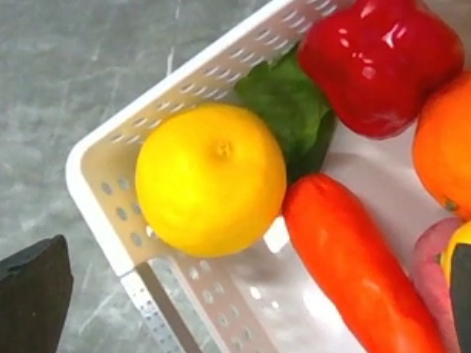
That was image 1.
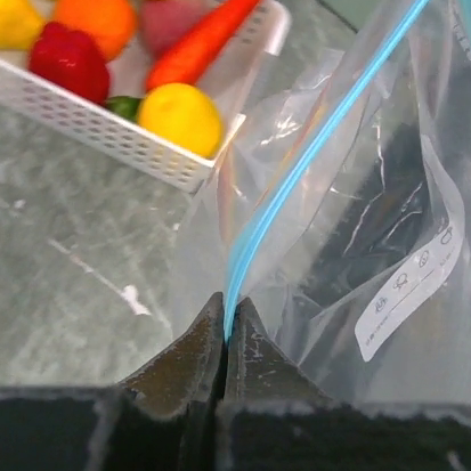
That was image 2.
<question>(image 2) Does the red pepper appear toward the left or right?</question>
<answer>left</answer>
